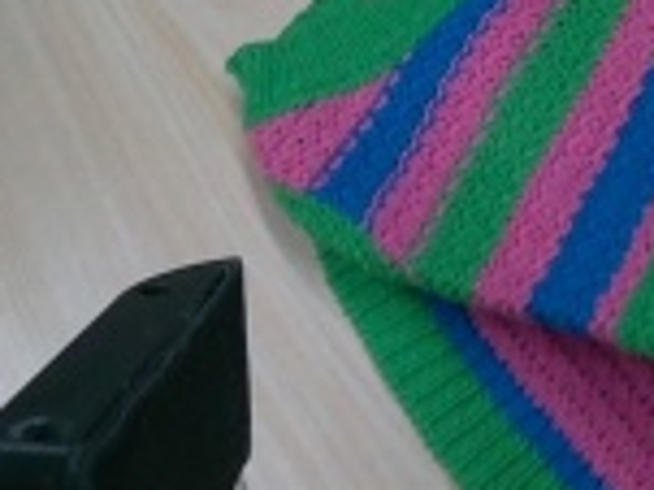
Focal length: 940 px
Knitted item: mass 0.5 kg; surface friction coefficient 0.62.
Give the depth of point <547, 422> relative to the camera. Measure in cm. Tell me briefly.
Roughly 19.7 cm from the viewpoint.
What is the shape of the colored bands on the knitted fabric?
Long, straight stripes
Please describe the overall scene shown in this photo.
A knitted item with pink, blue and green stripes lies on a pale surface with a wood-like grain, and part of it is folded over. A dark, angular object, likely part of the gripper, extends into view from the lower left.
Compute the depth of point <534, 236> in camera coordinates. Measure in cm. Tell me briefly.
Roughly 19.6 cm from the viewpoint.
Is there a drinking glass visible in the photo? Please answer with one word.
No
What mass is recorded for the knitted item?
The recorded mass of the knitted item is 0.5 kg.
